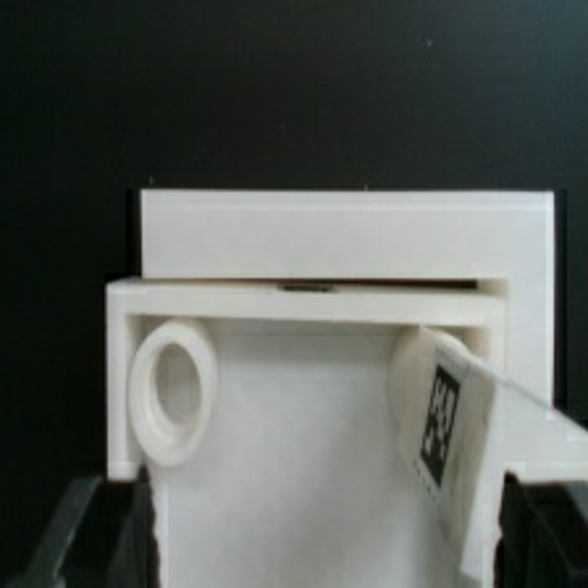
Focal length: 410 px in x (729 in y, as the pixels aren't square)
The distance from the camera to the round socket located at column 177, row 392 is 19.8 cm.
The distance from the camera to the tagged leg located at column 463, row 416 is 12.5 cm.
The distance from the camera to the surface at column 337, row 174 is 20.1 cm.
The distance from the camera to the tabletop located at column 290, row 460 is 20.2 cm.
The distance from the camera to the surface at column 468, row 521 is 11.3 cm.
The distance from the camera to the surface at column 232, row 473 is 20.1 cm.
